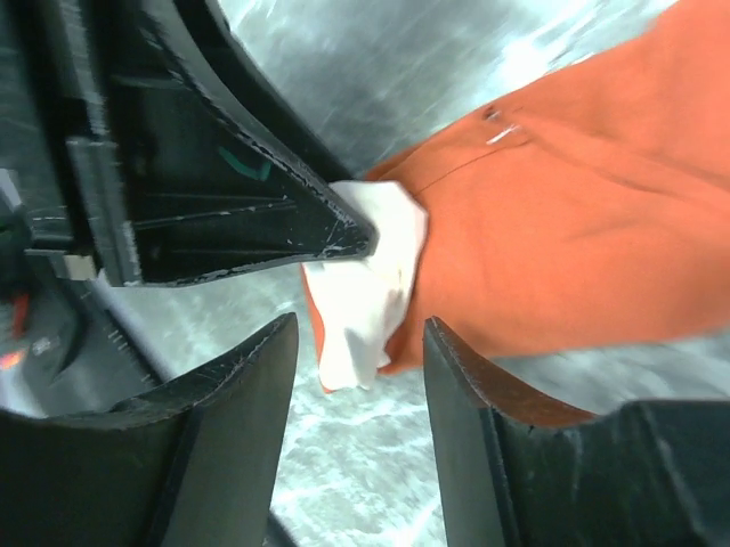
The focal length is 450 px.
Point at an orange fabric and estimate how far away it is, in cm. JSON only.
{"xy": [578, 227], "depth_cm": 14.8}
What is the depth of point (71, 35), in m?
0.10
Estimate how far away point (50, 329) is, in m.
0.32
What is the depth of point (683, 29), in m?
0.13
